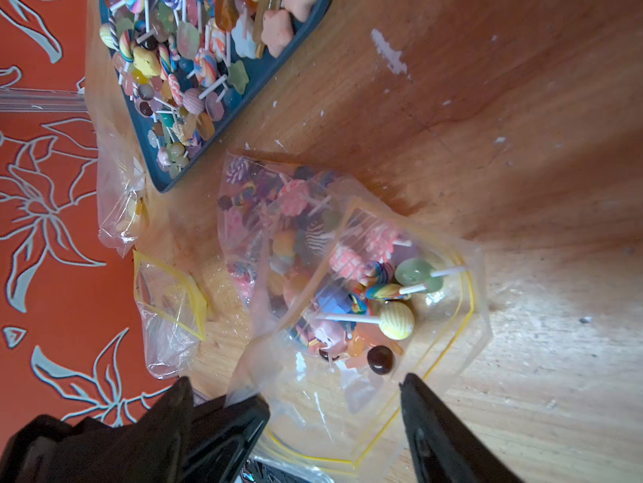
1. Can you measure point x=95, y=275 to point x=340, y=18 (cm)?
About 77.6cm, straight-line.
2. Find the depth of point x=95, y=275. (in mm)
629mm, roughly.
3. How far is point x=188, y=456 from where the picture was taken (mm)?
Its depth is about 101mm.
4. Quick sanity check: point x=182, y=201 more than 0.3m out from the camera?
Yes
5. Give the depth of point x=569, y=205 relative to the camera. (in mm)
Looks like 112mm.
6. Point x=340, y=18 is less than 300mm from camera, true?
Yes
